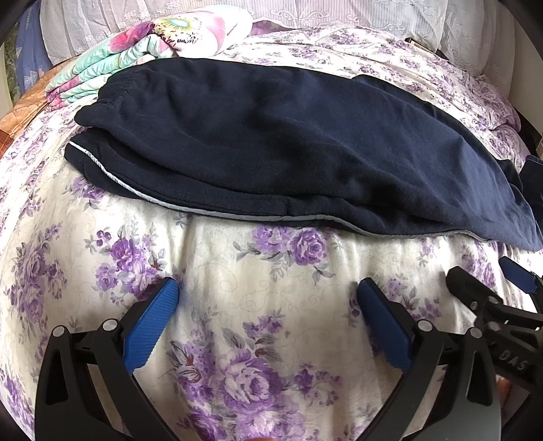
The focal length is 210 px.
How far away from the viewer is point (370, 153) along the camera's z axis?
126 millimetres

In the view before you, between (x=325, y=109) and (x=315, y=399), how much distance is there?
0.176 metres

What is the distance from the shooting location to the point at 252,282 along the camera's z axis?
10.0 centimetres

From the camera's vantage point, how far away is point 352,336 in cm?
8.6

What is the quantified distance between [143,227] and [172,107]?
3.77 inches

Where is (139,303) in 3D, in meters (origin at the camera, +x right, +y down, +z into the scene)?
(-0.059, 0.037, 0.077)

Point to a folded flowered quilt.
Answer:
[147, 45]

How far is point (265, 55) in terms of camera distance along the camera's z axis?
359mm

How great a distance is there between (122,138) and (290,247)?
131 mm

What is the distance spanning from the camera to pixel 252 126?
13.0 centimetres

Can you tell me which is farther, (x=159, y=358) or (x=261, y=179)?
(x=261, y=179)

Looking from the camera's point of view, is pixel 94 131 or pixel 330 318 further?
pixel 94 131

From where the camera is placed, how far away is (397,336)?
0.065m

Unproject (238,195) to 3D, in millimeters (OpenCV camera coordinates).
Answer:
(-17, -13, 112)

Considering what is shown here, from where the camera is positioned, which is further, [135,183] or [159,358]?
[135,183]

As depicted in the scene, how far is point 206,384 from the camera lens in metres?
0.072

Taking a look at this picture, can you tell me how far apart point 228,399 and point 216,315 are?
41 mm

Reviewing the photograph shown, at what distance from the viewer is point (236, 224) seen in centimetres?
11.6
